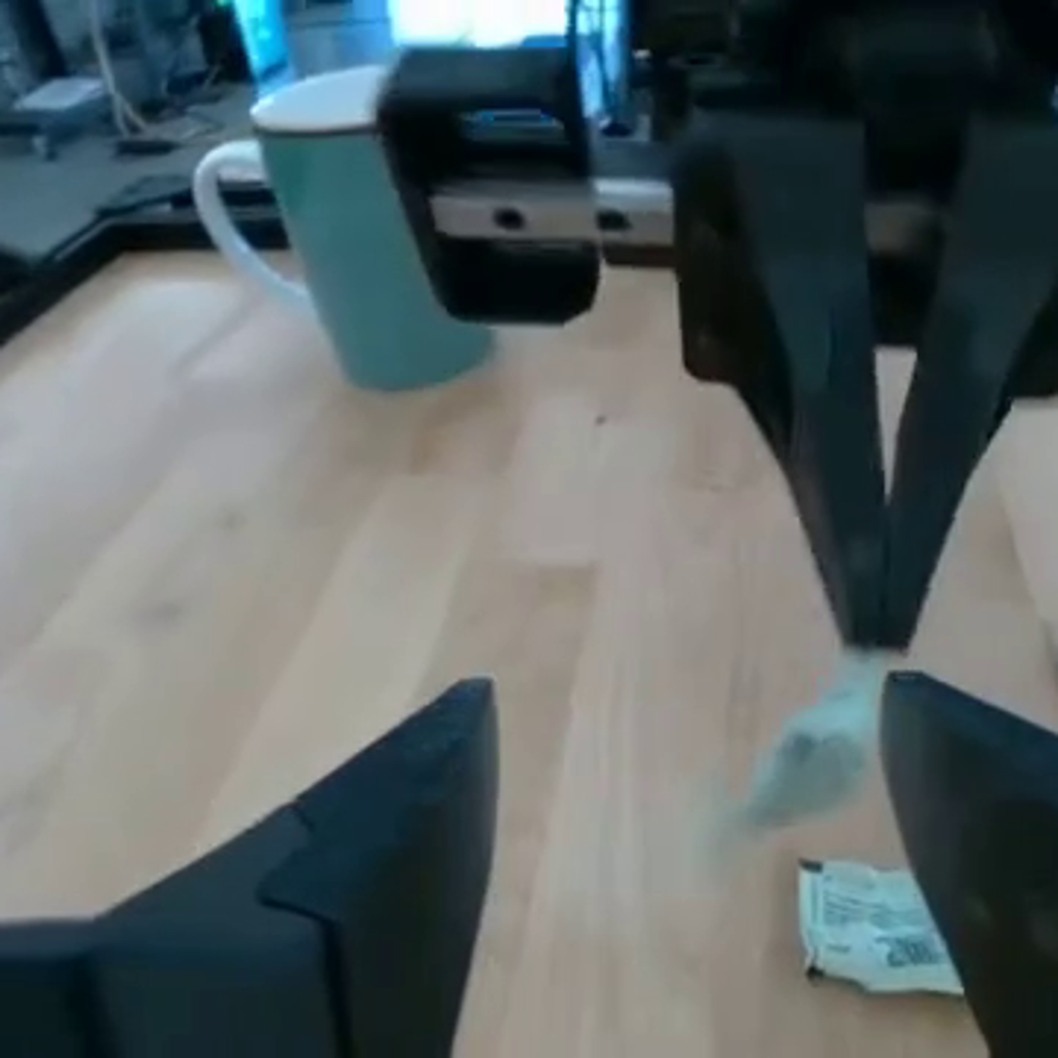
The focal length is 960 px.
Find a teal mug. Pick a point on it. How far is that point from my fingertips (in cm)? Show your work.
Where the fingertips would meet: pixel (684, 706), depth ≈ 11.0 cm
Teal mug: pixel (407, 348), depth ≈ 42.5 cm
Ahead = object depth − fingertip depth = 42.5 − 11.0 = 31.5 cm
Right of the fingertips ≈ -9.4 cm
Down from the fingertips ≈ -10.4 cm
Distance = √(ahead² + right² + down²) = √(31.5² + (-9.4)² + (-10.4)²) = 34.5 cm
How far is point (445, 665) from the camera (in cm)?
29.8
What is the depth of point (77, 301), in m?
0.550
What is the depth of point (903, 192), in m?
0.159
